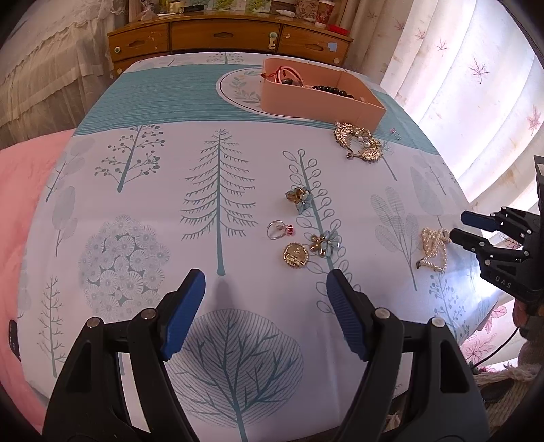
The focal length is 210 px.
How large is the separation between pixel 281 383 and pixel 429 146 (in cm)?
45.5

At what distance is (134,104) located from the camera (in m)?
0.232

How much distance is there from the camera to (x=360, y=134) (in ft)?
0.826

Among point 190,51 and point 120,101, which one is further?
point 190,51

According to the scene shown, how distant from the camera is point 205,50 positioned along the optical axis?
0.694 meters

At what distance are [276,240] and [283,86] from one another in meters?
0.181

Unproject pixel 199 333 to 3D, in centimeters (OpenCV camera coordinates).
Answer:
(-4.4, 7.8, 11.6)

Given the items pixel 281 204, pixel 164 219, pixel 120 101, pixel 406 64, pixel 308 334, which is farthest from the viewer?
pixel 406 64

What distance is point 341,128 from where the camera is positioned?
24.8cm

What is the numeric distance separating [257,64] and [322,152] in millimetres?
288

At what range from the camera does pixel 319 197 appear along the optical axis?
18.8 cm

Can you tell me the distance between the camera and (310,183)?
0.195 m

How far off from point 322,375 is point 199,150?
22.4 centimetres

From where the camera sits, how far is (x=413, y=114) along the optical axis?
0.473 meters

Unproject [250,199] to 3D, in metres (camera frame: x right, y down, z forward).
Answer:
(-0.013, -0.012, 0.175)

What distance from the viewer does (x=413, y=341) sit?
0.057 meters

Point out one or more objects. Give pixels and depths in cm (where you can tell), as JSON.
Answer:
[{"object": "pink jewelry box", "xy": [319, 100], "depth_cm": 23.1}, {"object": "red-stone ring", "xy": [278, 230]}, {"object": "wooden dresser", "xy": [227, 37], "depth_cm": 65.5}, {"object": "pearl necklace", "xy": [434, 247]}, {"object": "pink cloth", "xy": [24, 211]}, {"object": "small ring", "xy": [396, 134]}]

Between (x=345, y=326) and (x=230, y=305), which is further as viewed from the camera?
(x=230, y=305)
